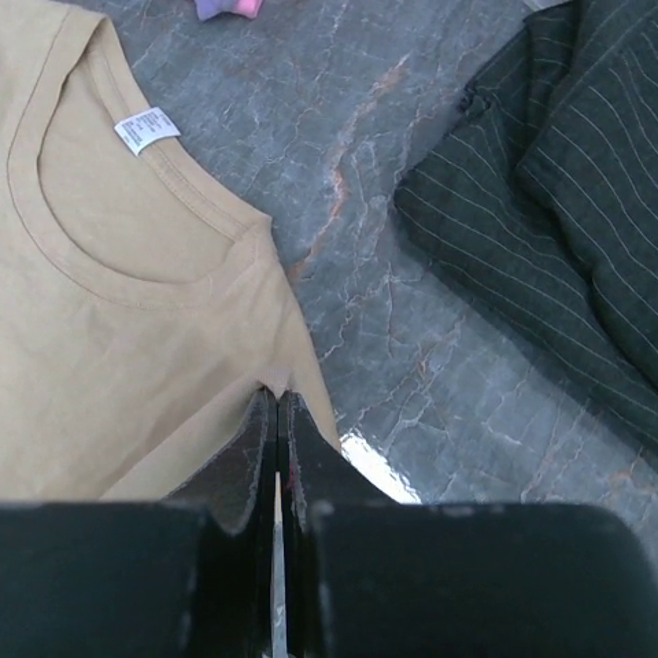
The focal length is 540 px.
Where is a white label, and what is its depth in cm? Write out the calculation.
Location: (147, 126)
Edges: (124, 139), (169, 119)
Apparent size = √((169 - 124)² + (139 - 119)²) = 49 px
Physical size ≈ 2.9 cm
Depth = focal length · physical size / apparent size = 540 · 2.9 / 49 = 32.0 cm
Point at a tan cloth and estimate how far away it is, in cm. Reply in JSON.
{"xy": [74, 309], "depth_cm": 30.3}
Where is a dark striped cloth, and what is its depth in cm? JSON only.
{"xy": [570, 199], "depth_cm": 26.1}
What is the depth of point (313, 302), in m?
0.304
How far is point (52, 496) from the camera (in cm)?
28.2
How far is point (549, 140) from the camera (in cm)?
26.9
